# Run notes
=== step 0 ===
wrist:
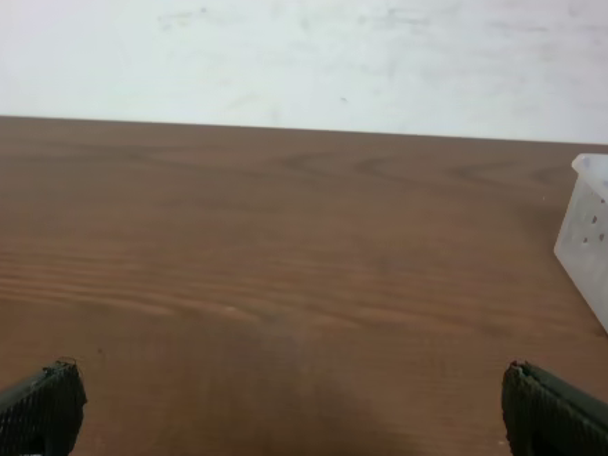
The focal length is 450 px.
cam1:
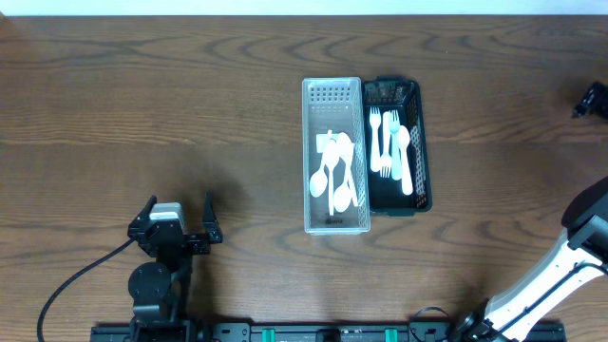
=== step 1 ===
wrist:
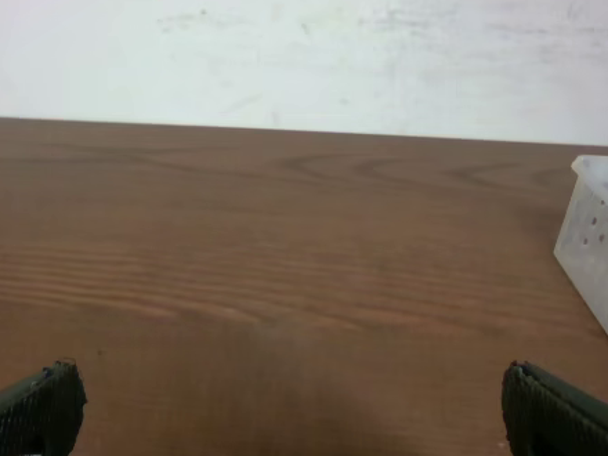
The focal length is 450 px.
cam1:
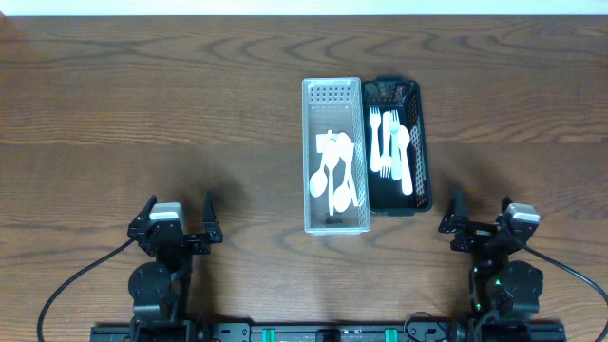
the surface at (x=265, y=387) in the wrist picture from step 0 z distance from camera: 28.2cm
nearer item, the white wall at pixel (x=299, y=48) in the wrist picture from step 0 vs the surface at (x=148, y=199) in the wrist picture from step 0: the surface at (x=148, y=199) in the wrist picture from step 0
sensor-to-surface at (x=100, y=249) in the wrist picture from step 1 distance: 38.7cm
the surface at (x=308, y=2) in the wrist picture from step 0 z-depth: 50.9cm
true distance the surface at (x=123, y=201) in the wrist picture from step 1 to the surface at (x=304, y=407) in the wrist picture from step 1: 29.3cm
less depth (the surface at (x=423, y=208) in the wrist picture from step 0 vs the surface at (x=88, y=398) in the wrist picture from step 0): the surface at (x=88, y=398) in the wrist picture from step 0
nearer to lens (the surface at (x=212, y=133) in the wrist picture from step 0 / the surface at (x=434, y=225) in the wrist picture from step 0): the surface at (x=434, y=225) in the wrist picture from step 0
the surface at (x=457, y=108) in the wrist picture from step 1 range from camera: 58.0cm
